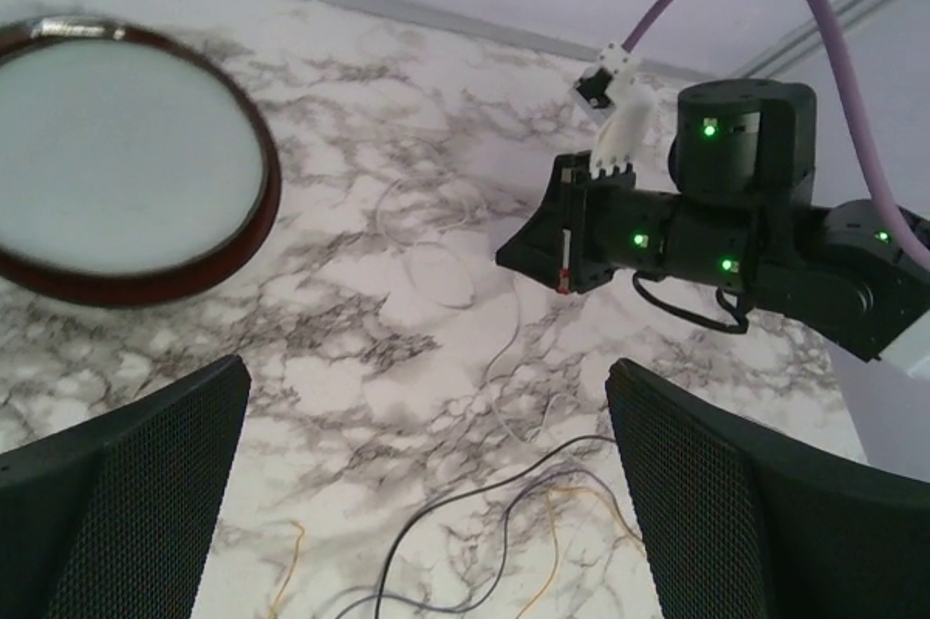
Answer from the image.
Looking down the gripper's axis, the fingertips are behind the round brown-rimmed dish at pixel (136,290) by 14.7 centimeters.
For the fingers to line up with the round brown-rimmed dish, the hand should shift 16.9 centimeters to the left.
